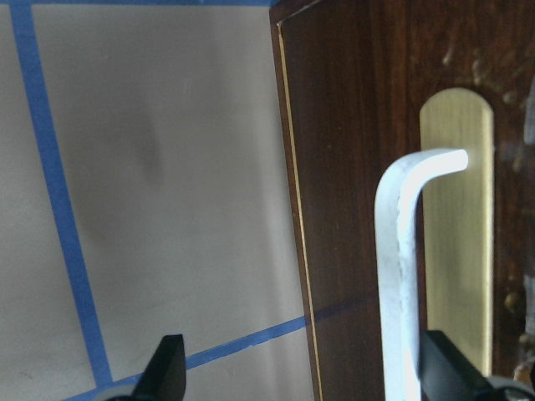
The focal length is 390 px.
up-down alignment to the cream handle at <397, 276>, tool frame	up: 0.03 m
side shift to align with the drawer at <351, 209>	right: 0.03 m
the brass plate at <456, 250> horizontal side vs hand	right
end effector to the drawer at <351, 209> axial	0.06 m
distance from camera to the brass plate at <456, 250>	0.14 m
